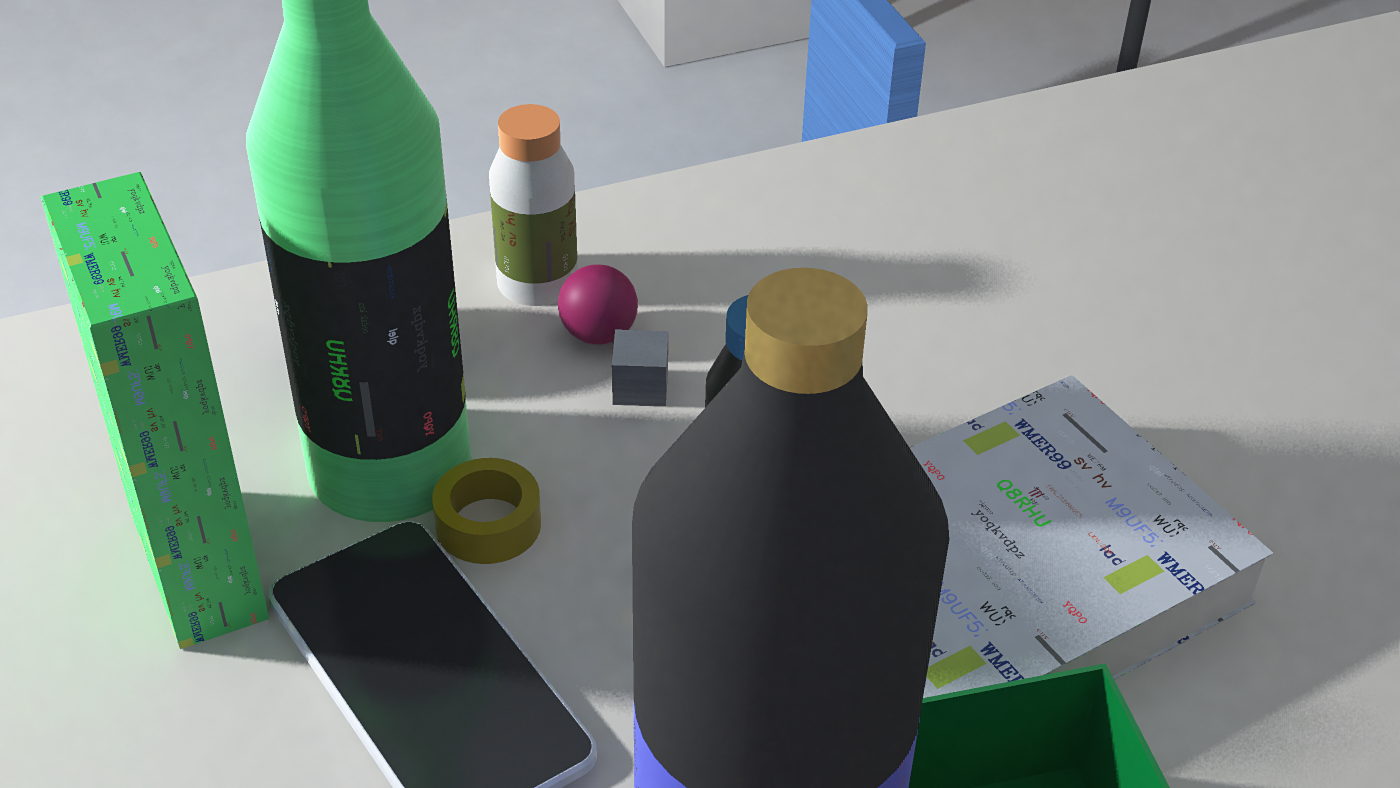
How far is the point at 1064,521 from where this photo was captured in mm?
775

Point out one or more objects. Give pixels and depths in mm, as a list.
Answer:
- ball (597, 303): 875 mm

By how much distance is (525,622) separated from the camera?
2.529ft

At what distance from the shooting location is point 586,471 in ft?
2.749

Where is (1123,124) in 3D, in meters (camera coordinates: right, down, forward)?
(0.248, -0.158, 1.055)

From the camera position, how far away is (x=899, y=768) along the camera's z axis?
21.03 inches

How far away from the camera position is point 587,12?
2.770 meters

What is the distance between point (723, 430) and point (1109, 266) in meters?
0.542

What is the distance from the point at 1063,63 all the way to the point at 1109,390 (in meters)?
1.901

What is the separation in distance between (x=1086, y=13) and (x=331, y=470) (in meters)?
2.230

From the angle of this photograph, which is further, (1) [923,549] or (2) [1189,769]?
(2) [1189,769]

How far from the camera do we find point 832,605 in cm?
46.5

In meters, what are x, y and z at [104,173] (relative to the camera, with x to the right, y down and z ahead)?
(-0.809, -0.300, 2.443)

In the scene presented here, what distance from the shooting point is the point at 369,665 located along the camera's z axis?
2.434 feet

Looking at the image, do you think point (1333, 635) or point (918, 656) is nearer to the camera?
point (918, 656)

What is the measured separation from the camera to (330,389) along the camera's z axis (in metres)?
0.759

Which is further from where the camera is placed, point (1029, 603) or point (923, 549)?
point (1029, 603)

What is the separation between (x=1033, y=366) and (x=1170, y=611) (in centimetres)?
18.5
